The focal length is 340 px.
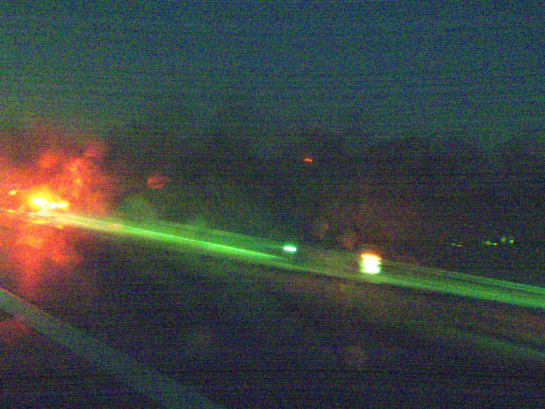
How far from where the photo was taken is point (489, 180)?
23471mm

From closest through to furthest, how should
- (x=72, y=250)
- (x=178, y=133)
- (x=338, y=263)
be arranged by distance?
(x=72, y=250) → (x=338, y=263) → (x=178, y=133)

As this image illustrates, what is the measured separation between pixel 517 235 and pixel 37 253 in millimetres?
26388

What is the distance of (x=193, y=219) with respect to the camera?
3093 centimetres

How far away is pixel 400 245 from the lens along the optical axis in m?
26.9

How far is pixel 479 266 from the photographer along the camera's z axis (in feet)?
71.1

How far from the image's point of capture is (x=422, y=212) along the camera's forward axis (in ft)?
89.4

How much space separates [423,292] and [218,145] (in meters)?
28.4

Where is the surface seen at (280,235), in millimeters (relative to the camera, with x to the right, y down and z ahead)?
(723, 2653, 29460)

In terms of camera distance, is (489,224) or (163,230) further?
(163,230)

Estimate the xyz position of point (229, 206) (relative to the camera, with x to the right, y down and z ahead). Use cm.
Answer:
(-382, 14, 2987)

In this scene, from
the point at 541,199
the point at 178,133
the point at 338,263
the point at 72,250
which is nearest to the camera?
the point at 72,250

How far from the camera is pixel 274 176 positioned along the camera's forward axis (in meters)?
32.6

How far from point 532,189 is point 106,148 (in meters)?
47.4

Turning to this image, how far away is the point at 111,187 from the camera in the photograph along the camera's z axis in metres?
39.6

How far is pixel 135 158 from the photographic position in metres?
42.0

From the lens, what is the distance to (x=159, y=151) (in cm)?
3729

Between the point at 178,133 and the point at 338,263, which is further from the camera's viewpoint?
the point at 178,133

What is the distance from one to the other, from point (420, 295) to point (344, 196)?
66.1 feet

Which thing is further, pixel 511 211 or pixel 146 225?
pixel 146 225

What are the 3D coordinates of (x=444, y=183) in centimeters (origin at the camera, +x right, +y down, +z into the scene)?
(1287, -150, 2473)

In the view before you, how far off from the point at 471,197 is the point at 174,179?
28380mm

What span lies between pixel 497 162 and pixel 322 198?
14.3 metres
